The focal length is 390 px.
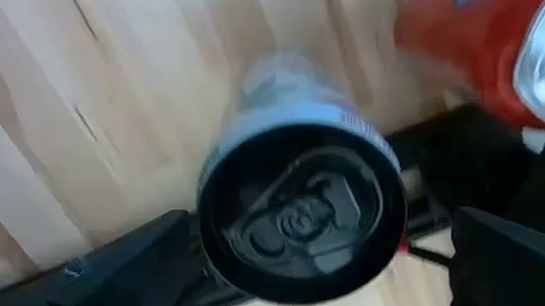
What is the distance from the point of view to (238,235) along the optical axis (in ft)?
0.343

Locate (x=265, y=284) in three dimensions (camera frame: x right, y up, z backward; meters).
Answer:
(-0.002, -0.037, -0.108)

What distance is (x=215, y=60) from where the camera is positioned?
237 mm

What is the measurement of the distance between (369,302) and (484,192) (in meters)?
0.156

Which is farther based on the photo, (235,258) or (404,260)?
(404,260)

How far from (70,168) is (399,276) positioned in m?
0.249

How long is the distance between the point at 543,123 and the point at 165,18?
0.637 feet

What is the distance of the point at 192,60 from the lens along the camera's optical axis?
0.237 metres

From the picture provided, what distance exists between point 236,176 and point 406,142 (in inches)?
7.19

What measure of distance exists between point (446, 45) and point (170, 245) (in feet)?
0.439

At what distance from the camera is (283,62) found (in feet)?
0.770

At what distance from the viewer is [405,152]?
0.831ft

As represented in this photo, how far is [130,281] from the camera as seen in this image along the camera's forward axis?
7.6cm

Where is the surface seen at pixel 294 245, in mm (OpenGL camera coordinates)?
(6, -25, -105)

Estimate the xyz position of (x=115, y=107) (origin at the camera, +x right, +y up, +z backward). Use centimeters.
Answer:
(-9.6, 2.8, -24.7)

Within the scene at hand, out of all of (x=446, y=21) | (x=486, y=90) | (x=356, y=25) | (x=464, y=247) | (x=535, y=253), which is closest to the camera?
(x=535, y=253)

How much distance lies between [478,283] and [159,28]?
0.679 feet

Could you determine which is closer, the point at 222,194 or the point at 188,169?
the point at 222,194

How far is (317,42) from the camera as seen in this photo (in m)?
0.234

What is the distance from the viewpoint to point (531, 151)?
0.587 ft

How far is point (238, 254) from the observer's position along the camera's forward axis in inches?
4.19

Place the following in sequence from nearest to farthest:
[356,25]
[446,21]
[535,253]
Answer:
[535,253] < [446,21] < [356,25]

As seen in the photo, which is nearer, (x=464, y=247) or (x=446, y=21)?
(x=464, y=247)
